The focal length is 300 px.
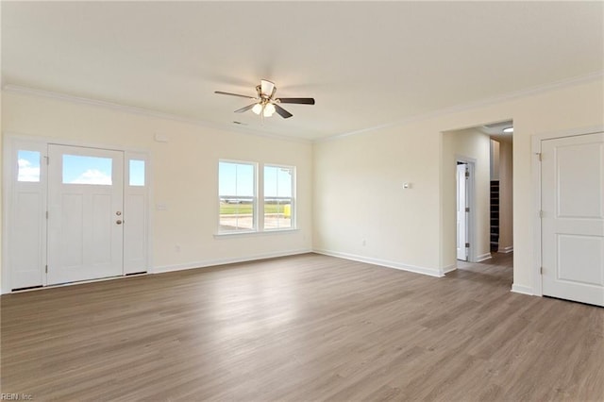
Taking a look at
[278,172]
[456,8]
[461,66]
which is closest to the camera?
[456,8]

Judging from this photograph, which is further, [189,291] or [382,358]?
[189,291]

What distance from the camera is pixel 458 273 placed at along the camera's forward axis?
535cm

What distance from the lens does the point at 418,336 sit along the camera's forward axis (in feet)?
9.27

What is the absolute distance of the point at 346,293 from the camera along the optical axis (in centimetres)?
414

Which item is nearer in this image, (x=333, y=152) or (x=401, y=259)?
(x=401, y=259)

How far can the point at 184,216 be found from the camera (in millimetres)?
5629

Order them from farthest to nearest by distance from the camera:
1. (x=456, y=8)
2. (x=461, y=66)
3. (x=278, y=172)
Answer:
(x=278, y=172)
(x=461, y=66)
(x=456, y=8)

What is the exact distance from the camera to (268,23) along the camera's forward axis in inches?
101

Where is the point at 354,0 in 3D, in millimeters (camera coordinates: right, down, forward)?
(393, -1503, 2273)

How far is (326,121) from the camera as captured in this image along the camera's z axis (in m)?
5.69

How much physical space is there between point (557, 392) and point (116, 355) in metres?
3.24

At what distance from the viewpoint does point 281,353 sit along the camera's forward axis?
2.51 meters

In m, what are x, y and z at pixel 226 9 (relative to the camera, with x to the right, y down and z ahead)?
(-0.59, -1.51, 2.40)

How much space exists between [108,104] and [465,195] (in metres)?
6.90

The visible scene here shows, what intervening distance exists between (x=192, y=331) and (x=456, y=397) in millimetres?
2260

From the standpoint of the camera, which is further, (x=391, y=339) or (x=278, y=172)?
(x=278, y=172)

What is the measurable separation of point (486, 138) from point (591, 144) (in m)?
3.12

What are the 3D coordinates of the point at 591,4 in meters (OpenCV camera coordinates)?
(2.22, -1.51, 2.33)

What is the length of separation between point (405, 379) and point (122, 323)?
2777 millimetres

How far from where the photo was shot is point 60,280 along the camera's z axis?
14.8 feet

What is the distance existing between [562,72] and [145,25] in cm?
449

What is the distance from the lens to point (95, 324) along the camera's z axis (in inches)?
122
